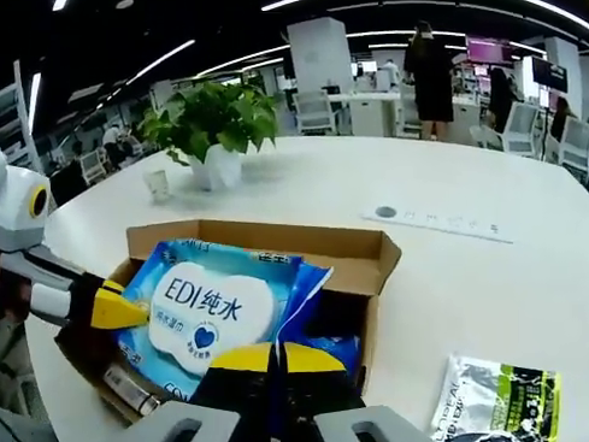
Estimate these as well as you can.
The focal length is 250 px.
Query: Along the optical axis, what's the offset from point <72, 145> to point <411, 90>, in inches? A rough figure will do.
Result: -65 inches
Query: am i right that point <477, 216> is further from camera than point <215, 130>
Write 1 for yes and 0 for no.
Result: 0
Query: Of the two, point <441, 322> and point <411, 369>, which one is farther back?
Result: Point <441, 322>
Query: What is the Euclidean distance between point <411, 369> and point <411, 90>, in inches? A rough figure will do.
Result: 116 inches
